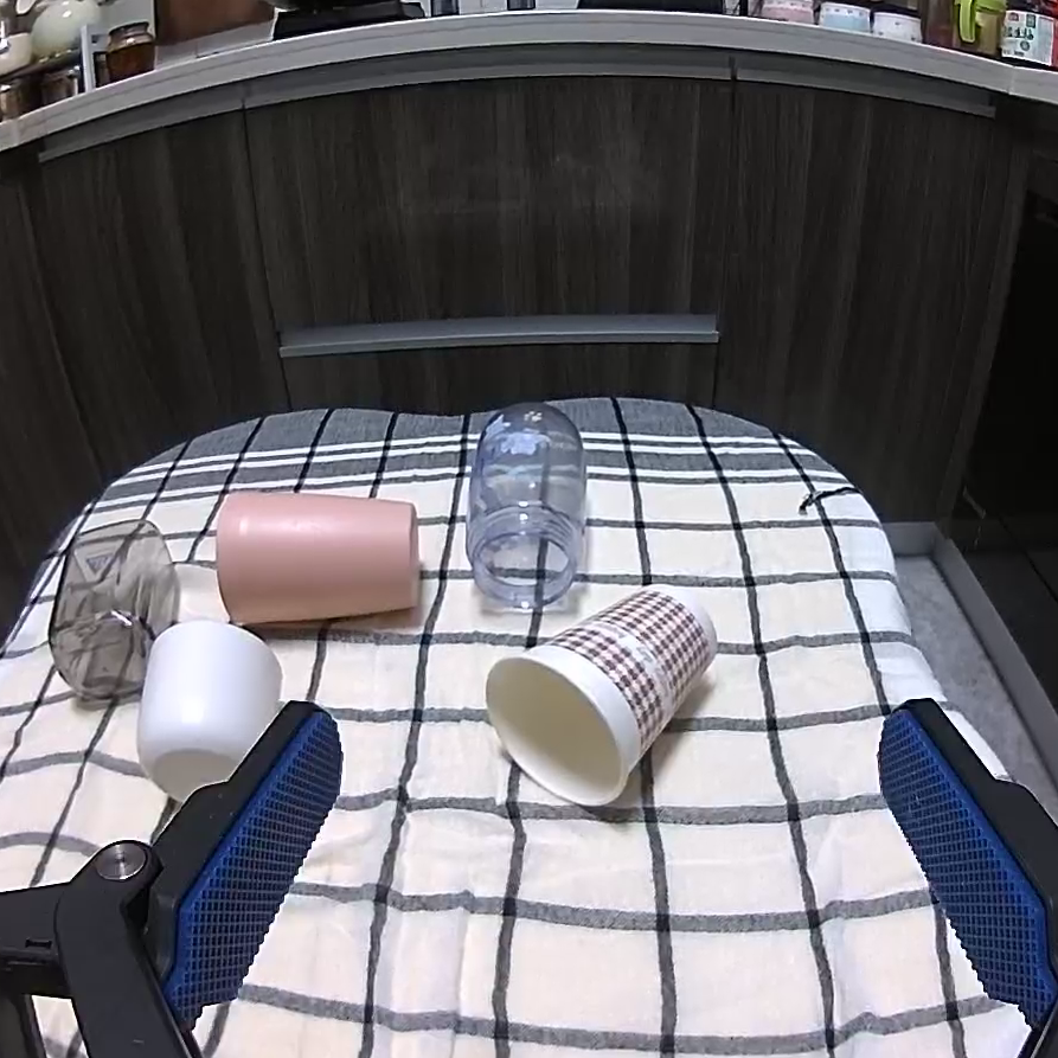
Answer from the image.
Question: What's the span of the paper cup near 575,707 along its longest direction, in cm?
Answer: 10.4 cm

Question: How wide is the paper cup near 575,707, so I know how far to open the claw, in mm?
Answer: 59 mm

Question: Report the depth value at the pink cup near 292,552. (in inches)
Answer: 13.7 in

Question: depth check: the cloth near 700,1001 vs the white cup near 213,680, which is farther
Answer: the white cup

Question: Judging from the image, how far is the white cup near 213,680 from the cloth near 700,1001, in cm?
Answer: 23.1 cm

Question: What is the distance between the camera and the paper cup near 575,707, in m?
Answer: 0.272 m

